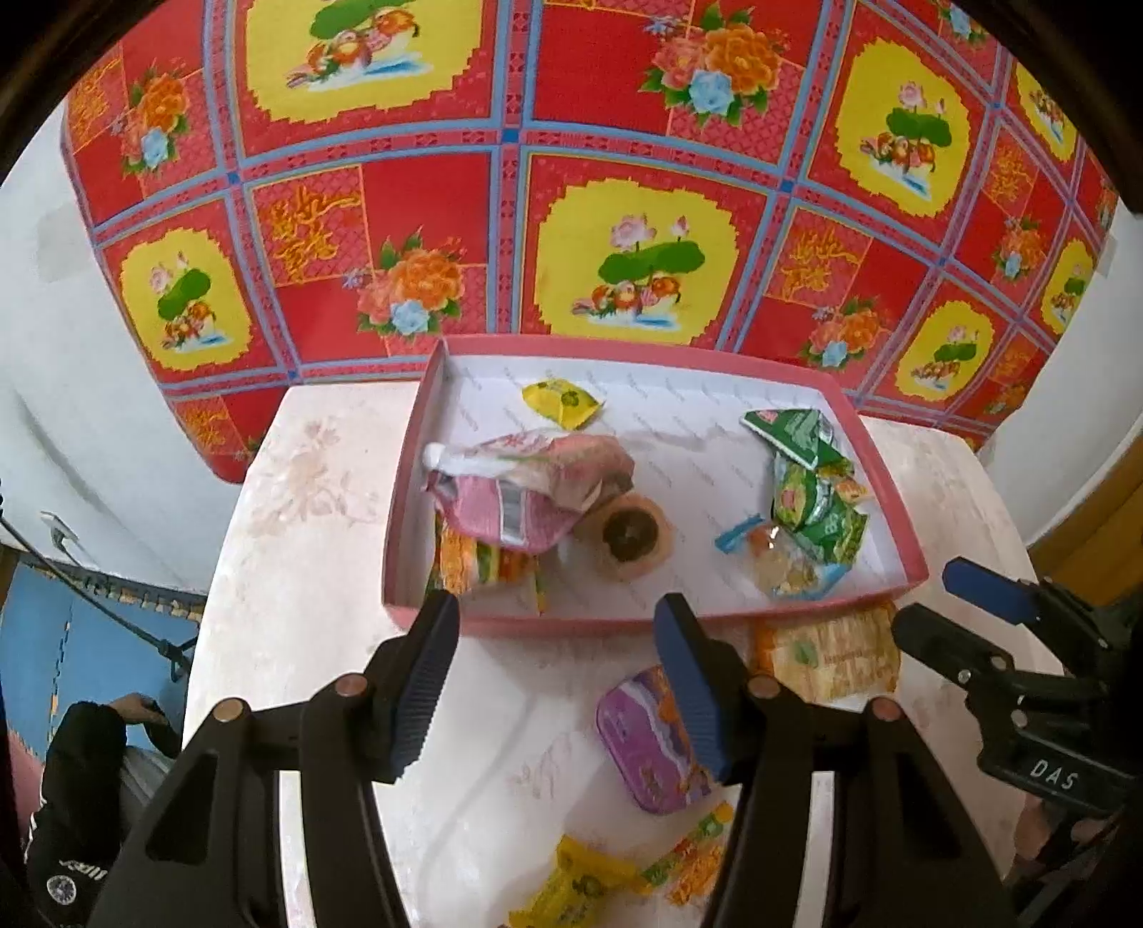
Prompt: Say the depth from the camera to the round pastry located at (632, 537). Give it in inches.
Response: It's about 8 inches away.

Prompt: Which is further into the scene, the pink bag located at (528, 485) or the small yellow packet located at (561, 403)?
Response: The small yellow packet is the farther one.

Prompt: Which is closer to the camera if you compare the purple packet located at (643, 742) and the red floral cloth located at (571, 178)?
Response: The purple packet is nearer the lens.

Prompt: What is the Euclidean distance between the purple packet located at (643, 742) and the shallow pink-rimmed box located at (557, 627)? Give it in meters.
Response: Straight line: 0.06 meters.

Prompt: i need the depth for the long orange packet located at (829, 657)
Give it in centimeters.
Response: That's 16 centimeters.

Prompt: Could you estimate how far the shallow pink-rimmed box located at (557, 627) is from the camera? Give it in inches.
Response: Roughly 6 inches from the viewpoint.

